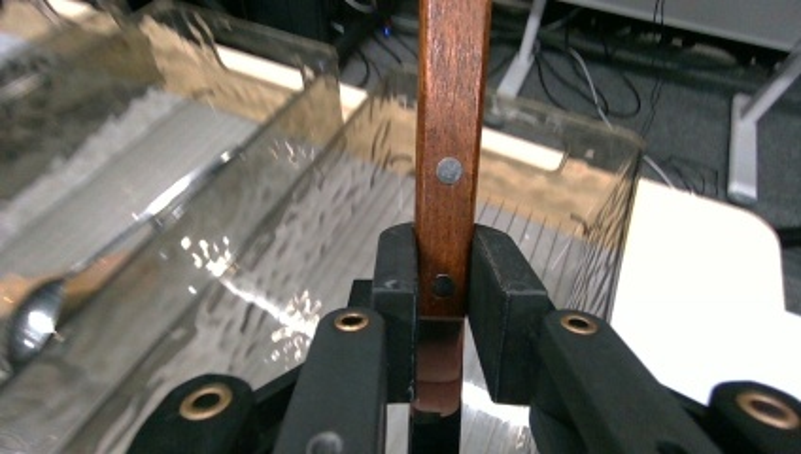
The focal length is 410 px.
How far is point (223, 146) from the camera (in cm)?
31.9
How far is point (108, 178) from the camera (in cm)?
29.7
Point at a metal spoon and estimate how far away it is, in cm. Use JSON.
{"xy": [40, 311], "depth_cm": 22.7}
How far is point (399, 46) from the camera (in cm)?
159.5
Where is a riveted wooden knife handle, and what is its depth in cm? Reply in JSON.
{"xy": [454, 19], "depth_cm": 8.1}
